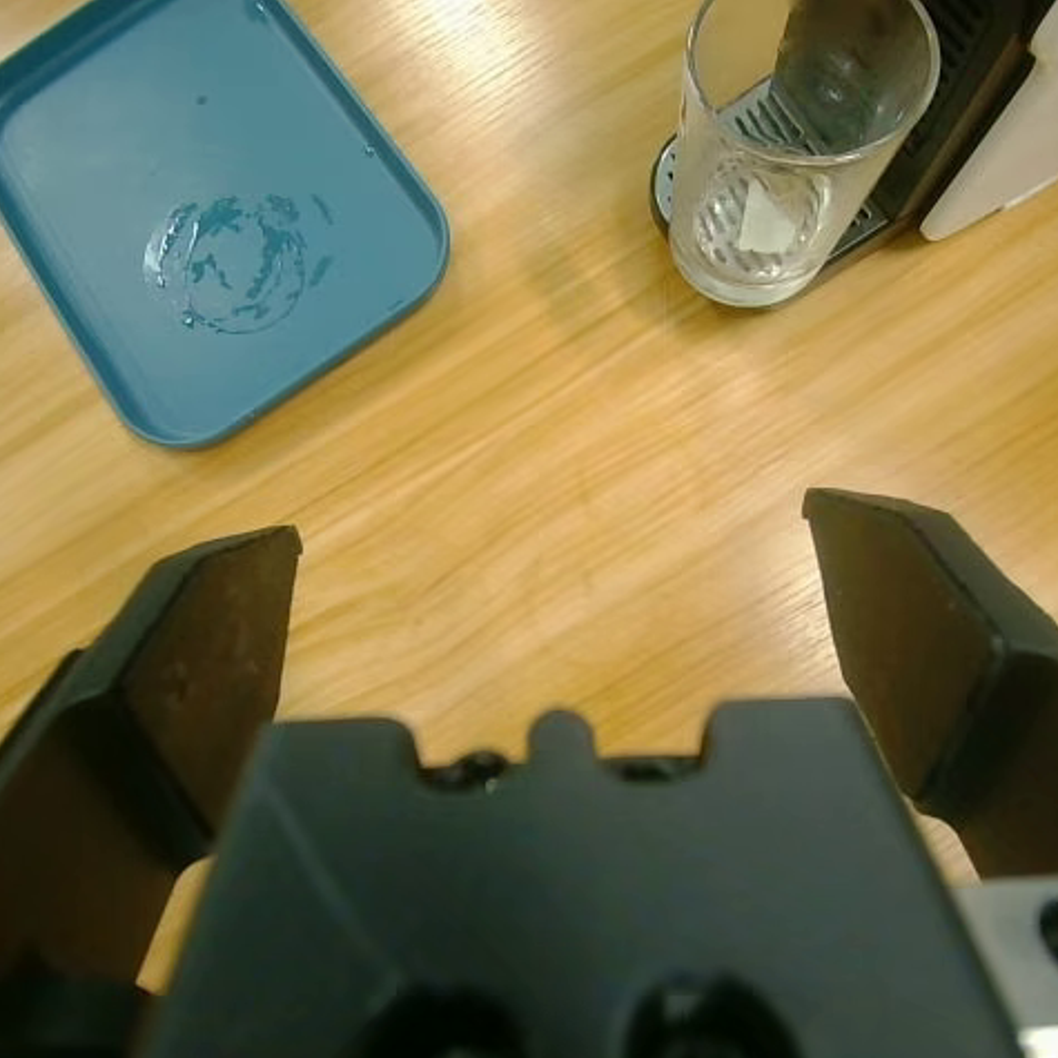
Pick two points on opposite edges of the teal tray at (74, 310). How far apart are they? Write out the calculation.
True span ≈ 17.1 cm
Edge pixels: (45, 294), (351, 90)
Span in the image = √((351 − 45)² + (294 − 90)²) = 368 px
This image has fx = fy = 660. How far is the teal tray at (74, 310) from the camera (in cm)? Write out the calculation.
Distance from the camera = focal length × true span ÷ span in the image = 660 × 17.1 ÷ 368 = 30.7 cm
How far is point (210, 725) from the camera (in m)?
0.088
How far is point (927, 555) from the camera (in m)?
0.087
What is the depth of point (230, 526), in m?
0.292
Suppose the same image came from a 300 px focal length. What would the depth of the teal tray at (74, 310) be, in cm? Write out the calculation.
Distance from the camera = focal length × true span ÷ span in the image = 300 × 17.1 ÷ 368 = 13.9 cm
